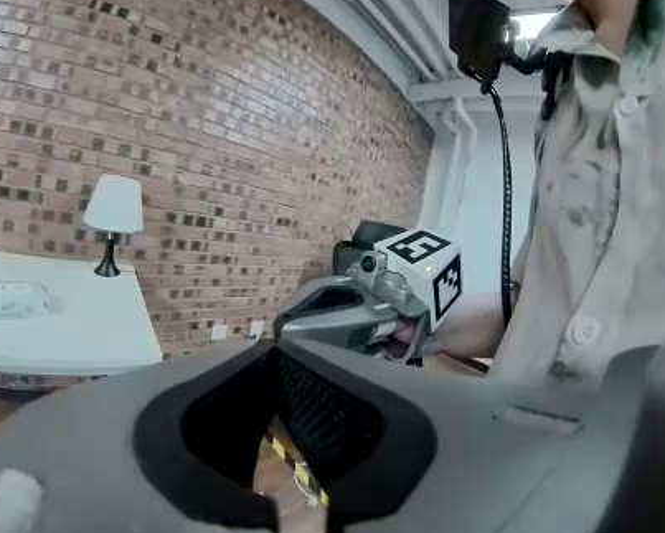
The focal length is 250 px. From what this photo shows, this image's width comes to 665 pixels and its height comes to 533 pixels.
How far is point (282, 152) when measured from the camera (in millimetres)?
1191

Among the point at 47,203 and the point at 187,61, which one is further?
the point at 187,61

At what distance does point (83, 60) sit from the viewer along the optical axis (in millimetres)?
388

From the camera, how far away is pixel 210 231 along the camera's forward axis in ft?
3.408

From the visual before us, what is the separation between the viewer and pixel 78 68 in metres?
0.389

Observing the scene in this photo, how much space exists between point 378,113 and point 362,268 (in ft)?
6.166

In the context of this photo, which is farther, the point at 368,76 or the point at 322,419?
the point at 368,76

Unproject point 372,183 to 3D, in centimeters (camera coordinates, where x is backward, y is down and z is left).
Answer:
(-189.6, -62.8, -32.3)

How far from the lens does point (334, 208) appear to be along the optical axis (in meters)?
1.645

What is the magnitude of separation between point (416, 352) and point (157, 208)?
39.65 inches

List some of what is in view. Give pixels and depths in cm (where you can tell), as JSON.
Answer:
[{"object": "pack", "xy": [10, 296]}, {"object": "white lamp", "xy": [113, 210], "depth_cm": 57.6}]

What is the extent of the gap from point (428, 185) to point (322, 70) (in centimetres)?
188.7

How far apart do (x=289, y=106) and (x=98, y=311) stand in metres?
1.245

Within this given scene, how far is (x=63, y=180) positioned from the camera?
508 millimetres

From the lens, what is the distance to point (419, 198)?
2679mm

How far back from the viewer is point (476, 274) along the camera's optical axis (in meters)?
2.256

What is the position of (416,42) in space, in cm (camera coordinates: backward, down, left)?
(-137.9, -154.7, -70.9)

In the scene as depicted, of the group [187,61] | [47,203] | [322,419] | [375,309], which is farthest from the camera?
[187,61]
